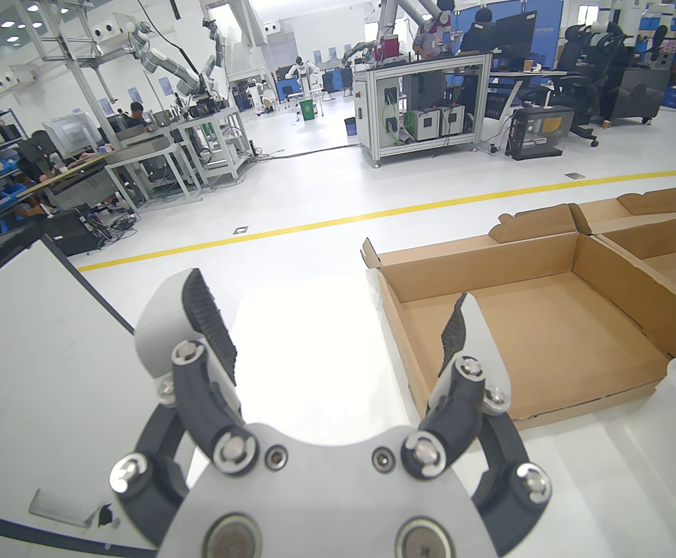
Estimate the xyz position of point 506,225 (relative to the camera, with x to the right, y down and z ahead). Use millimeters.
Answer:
(372, -119, 519)

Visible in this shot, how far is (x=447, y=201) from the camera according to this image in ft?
6.673

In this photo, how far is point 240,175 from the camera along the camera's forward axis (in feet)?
11.475

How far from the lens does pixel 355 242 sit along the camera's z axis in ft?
6.021

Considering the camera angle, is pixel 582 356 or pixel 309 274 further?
pixel 309 274

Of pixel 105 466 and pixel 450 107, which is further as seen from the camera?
pixel 450 107

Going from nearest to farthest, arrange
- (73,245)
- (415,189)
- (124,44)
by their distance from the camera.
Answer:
1. (415,189)
2. (73,245)
3. (124,44)

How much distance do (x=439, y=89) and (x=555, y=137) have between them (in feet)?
4.502

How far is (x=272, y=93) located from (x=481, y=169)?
18.556ft

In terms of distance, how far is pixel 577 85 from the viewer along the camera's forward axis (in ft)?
7.736

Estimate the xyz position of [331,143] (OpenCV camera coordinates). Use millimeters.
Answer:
(29, -2187, 3939)

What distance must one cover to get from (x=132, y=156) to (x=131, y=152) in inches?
1.43

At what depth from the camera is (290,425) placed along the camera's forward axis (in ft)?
0.949

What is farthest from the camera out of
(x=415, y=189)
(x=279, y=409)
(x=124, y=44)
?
(x=124, y=44)

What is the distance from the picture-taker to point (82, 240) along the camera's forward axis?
2.489 metres

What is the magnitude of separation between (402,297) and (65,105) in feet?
19.045

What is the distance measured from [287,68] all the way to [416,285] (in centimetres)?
737.8

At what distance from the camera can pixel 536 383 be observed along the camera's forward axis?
10.63 inches

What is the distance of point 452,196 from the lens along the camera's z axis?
2079 millimetres

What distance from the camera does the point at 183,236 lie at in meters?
2.431

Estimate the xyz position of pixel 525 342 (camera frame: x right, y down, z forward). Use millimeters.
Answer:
(248, 76, 310)

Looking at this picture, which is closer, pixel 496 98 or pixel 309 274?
pixel 309 274

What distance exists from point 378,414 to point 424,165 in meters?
2.909
